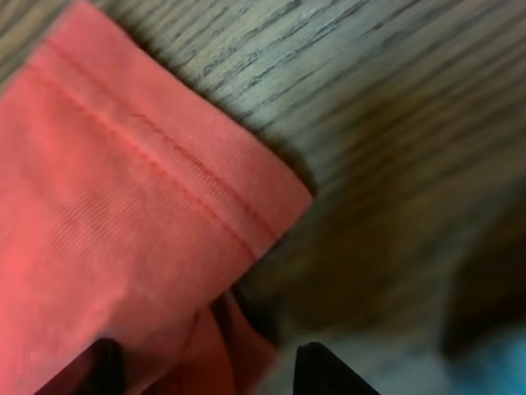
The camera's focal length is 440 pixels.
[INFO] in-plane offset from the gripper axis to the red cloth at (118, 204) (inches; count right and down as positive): (-0.8, -1.1)
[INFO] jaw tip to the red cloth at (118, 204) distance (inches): 1.7
